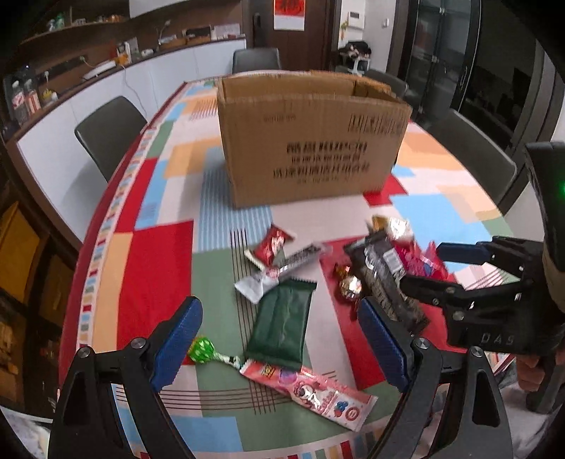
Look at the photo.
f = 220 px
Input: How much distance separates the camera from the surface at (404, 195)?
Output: The surface at (404, 195) sits about 12.6 in away.
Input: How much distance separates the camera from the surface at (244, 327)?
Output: The surface at (244, 327) sits about 7.8 in away.
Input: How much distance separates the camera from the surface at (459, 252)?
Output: The surface at (459, 252) sits about 5.8 in away.
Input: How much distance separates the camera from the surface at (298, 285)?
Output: The surface at (298, 285) sits about 8.5 in away.
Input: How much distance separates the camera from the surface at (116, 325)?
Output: The surface at (116, 325) sits about 7.2 in away.
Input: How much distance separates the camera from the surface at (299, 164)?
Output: The surface at (299, 164) sits about 9.6 in away.
